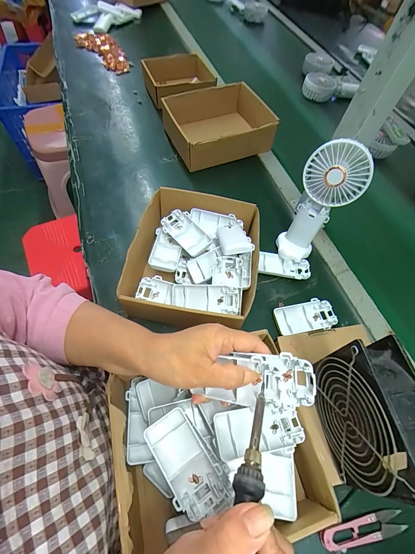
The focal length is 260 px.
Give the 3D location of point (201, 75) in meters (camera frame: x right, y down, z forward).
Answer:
(-0.017, -0.576, 0.747)

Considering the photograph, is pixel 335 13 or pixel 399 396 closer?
pixel 399 396

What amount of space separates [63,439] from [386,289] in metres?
0.817

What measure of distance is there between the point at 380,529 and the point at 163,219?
49.7 cm

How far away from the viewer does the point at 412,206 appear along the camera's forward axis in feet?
2.200

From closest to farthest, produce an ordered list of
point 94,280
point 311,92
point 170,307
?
point 170,307 < point 94,280 < point 311,92

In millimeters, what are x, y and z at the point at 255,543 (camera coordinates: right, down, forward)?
(29, 162, 159)

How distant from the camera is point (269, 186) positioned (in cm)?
55.4

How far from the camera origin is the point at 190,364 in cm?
24.0

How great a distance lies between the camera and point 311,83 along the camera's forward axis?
72.7 cm

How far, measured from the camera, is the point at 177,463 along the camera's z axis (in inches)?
10.71

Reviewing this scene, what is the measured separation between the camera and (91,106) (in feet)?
2.155

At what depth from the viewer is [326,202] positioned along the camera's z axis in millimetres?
389

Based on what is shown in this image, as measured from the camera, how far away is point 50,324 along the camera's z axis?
30.3 cm

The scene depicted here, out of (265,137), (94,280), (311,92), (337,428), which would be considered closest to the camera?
(337,428)

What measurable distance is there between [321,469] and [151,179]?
21.40 inches

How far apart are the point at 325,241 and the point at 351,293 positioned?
0.108 meters

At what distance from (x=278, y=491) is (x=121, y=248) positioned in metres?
0.404

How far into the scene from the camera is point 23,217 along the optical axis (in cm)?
145.3

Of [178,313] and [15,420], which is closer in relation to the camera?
[15,420]

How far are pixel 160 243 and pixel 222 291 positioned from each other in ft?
0.466

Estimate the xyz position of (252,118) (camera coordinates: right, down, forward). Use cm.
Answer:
(11.7, -41.3, 68.4)

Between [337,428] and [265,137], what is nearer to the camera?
[337,428]
